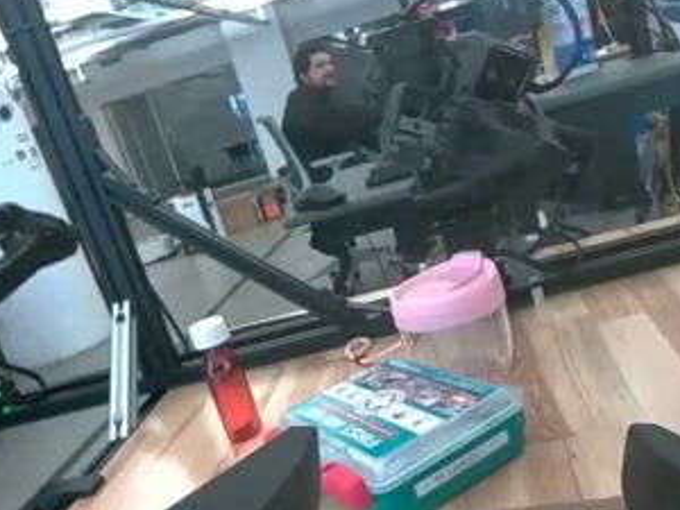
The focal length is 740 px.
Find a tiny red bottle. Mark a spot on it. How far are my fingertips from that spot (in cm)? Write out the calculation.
Where the fingertips would meet: at (473, 450), depth ~ 10.9 cm
Tiny red bottle: at (209, 334), depth ~ 61.3 cm
Forward = object depth - fingertip depth = 61.3 - 10.9 = 50.4 cm
Right of the fingertips ~ -17.0 cm
Down from the fingertips ~ -1.0 cm
Distance = sqrt(forward**2 + right**2 + down**2) = sqrt(50.4**2 + (-17.0)**2 + (-1.0)**2) = 53.2 cm
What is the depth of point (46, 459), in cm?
73.0
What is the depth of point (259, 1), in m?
4.406
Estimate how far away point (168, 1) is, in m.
4.332
